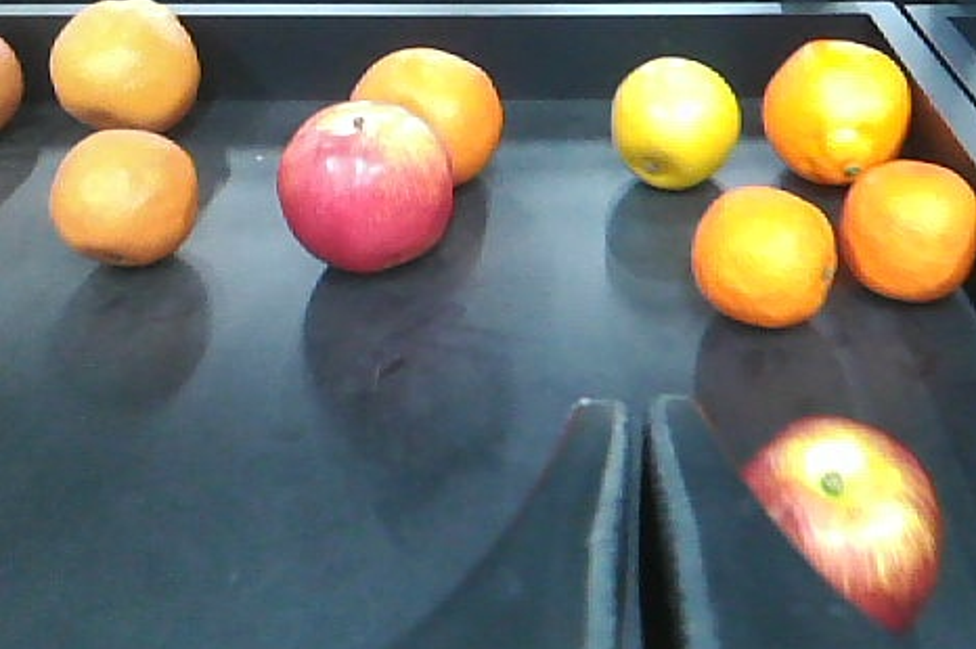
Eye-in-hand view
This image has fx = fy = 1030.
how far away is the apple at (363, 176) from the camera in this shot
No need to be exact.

533 millimetres

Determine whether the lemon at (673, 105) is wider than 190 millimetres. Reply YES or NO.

NO

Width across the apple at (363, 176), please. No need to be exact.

91 millimetres

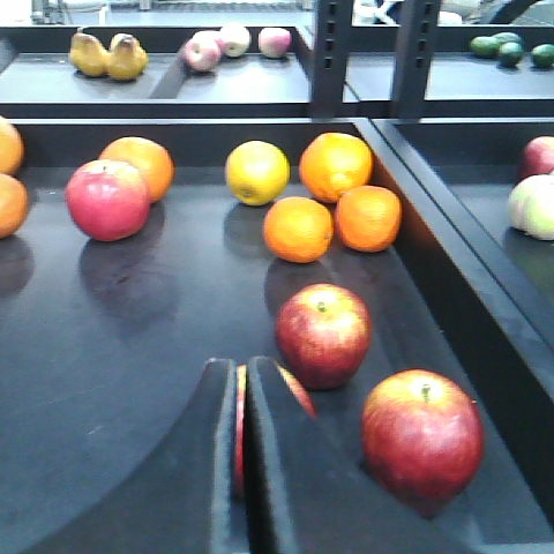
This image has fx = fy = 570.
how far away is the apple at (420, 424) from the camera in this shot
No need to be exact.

342 millimetres

